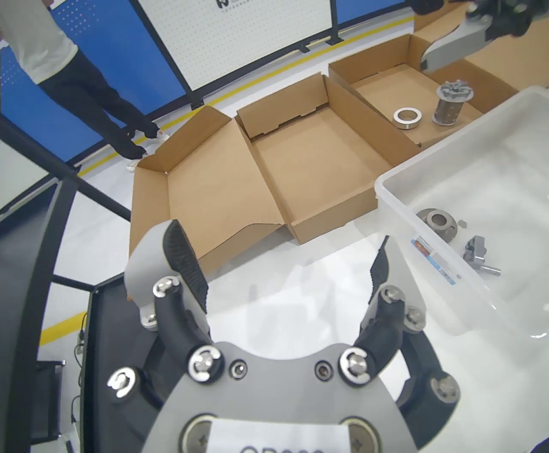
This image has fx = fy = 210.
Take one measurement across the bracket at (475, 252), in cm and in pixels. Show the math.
Real size ≈ 4.7 cm
Endpoints: (469, 240), (486, 273)
Size in the image = √((486 − 469)² + (273 − 240)²) = 37 px
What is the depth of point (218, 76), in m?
1.660
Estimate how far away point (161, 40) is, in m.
1.376
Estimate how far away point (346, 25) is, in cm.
164.7
